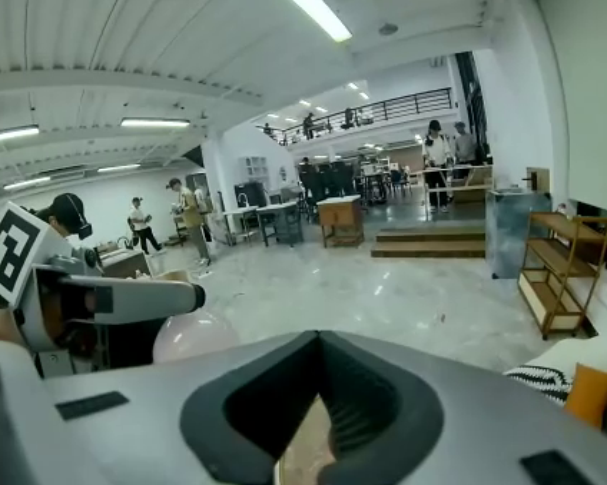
Quick check: how far is the surface at 291,208 from the surface at 327,276?
=> 1.83 m
i need the depth for the surface at 279,319
=> 1.85 m
If you stretched a string from the surface at 367,308 straight to the surface at 503,216, how long would it be?
=> 1.41 m
Guess how far the surface at 327,276 is from the lens.
=> 2.48 m
From this vantage point, how far off is the surface at 498,272?
=> 1.53 m
What's the front-to-back distance from the surface at 367,308 to the surface at 291,208, relative to the camera?
=> 2.17 m
Estimate, in the real 3D scene, the distance from the surface at 498,272 to the surface at 284,150.
=> 4.79 m
In terms of distance to the camera, which is greater: the surface at 503,216 or the surface at 284,150?
=> the surface at 284,150
